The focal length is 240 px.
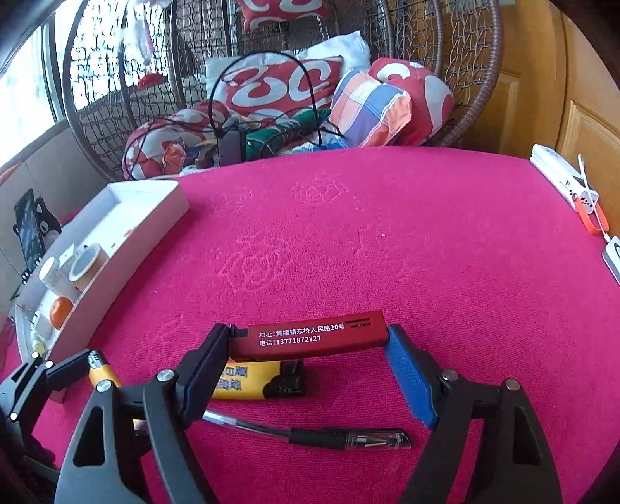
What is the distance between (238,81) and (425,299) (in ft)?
2.518

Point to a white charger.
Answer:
[562, 178]

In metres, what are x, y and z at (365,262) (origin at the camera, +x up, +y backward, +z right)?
(0.000, -0.179, 0.045)

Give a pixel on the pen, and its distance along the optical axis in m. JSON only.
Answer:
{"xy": [329, 436], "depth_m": 0.097}

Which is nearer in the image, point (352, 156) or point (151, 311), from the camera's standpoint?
point (151, 311)

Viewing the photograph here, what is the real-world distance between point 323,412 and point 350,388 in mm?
21

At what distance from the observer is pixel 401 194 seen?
0.228 metres

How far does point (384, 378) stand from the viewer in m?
0.122

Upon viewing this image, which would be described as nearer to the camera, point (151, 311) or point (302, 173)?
point (151, 311)

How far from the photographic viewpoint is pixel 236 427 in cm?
10.9

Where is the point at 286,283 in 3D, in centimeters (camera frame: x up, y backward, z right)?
(-1.6, -17.7, -1.6)

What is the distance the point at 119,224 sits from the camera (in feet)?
0.943

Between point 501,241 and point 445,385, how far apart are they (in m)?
0.179

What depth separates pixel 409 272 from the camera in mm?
167

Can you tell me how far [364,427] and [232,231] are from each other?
0.201 meters

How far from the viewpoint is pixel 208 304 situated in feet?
0.572

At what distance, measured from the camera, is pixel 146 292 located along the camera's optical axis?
0.192m

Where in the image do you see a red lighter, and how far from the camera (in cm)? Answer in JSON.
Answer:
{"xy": [310, 337], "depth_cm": 11.0}

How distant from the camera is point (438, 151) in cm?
28.5

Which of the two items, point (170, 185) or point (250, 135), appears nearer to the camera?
point (170, 185)
